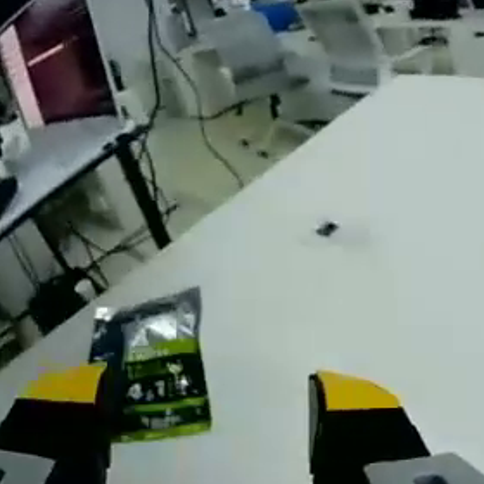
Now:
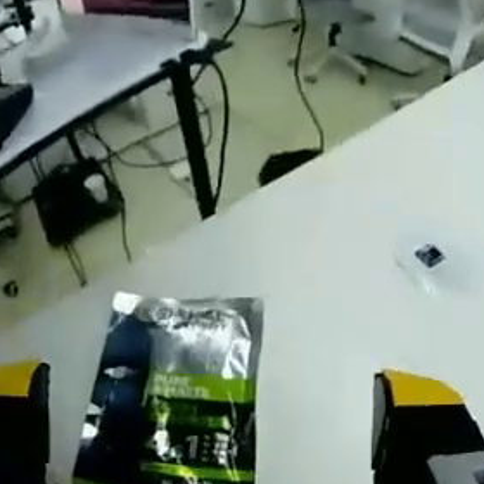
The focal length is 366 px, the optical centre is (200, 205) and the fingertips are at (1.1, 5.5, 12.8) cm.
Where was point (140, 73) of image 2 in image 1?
[92, 155]
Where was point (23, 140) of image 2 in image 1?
[18, 212]
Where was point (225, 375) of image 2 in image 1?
[178, 338]
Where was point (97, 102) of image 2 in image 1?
[65, 180]
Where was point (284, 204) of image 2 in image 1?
[219, 226]
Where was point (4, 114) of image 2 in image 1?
out of view
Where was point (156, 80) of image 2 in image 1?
[105, 158]
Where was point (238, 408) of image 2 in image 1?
[189, 356]
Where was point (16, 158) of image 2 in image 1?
[9, 226]
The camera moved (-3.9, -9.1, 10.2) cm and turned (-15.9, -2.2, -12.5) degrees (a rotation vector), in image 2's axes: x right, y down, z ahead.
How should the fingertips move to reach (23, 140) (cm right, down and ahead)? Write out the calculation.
Same point in image 1: (18, 212)
Lens distortion: large, but it mostly cancels out here
Without the rotation = (18, 212) rotated by (15.9, 2.2, 12.5) degrees = (41, 70)
Shift in y = 70 - 140 = -70 px
Pixels from centre = 70 - 205 = -135 px
Depth = (focal length × move down - pixels from centre × move ahead) / shift = (366 × (-9.1) - (-135) × 10.2) / (-70) = (-3330.6 - (-1377)) / (-70) = -1953.6 / (-70) = 27.9 cm
Right of the camera ≈ -14.9 cm
Down from the camera ≈ -5.4 cm
Offset = (right, down, depth) - fingertips = (-14.9, -5.4, 27.9) - (1.1, 5.5, 12.8) = (-16.0, -10.9, 15.1) cm
Between the fingers? no
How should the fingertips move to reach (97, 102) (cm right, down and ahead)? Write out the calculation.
Same point in image 1: (65, 180)
Lens distortion: small
Without the rotation = (65, 180) rotated by (15.9, 2.2, 12.5) degrees = (92, 45)
Shift in y = 45 - 102 = -57 px
Pixels from centre = 45 - 205 = -160 px
Depth = (focal length × move down - pixels from centre × move ahead) / shift = (366 × (-9.1) - (-160) × 10.2) / (-57) = (-3330.6 - (-1632)) / (-57) = -1698.6 / (-57) = 29.8 cm
Right of the camera ≈ -8.9 cm
Down from the camera ≈ -8.9 cm
Offset = (right, down, depth) - fingertips = (-8.9, -8.9, 29.8) - (1.1, 5.5, 12.8) = (-10.0, -14.4, 17.0) cm
Between the fingers? no
